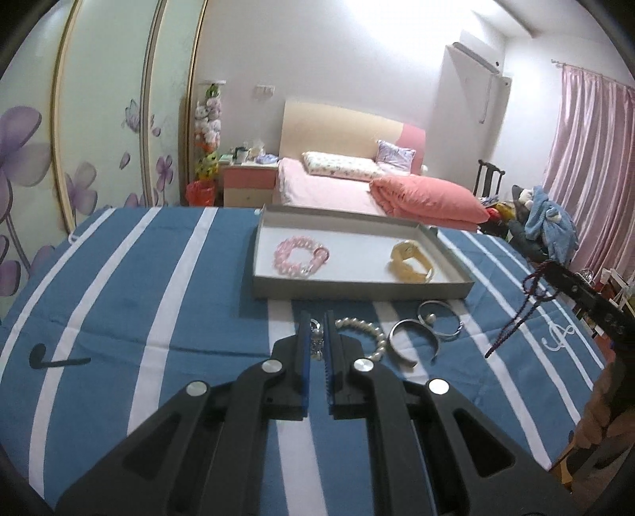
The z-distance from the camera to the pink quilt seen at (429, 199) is 1.24 m.
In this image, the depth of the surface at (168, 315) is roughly 0.23 m.
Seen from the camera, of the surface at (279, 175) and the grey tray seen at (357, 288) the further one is the surface at (279, 175).
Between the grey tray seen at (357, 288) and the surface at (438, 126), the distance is 2.74 m.
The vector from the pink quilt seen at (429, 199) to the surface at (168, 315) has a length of 1.34 m.
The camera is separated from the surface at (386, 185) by 1.45 m.
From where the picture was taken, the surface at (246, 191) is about 1.92 m away.
